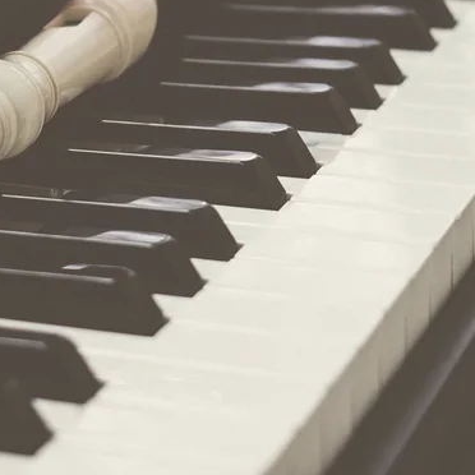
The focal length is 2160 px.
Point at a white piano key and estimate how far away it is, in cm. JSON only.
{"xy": [384, 227], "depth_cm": 52.3}
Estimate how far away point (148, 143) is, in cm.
57.1
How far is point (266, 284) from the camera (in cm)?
49.9
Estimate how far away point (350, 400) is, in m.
0.471
